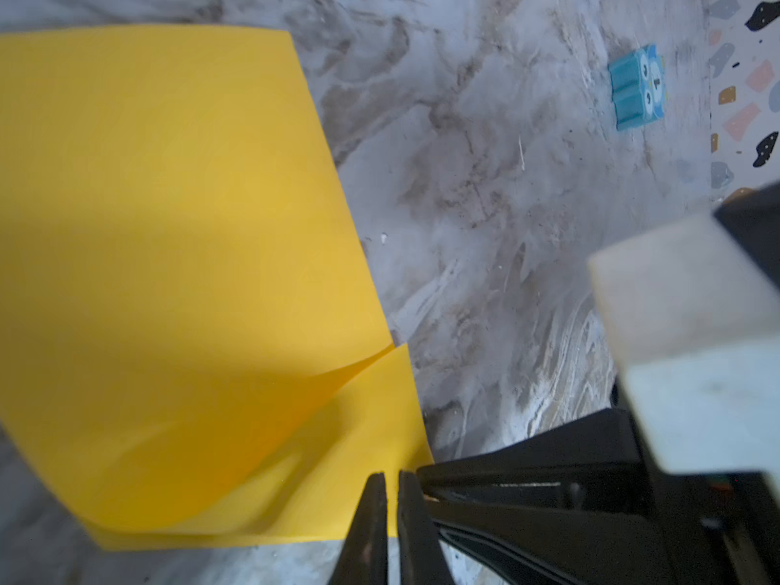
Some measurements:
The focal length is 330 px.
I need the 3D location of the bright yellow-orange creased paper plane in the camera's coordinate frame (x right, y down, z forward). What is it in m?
(-0.062, 0.002, 0.087)
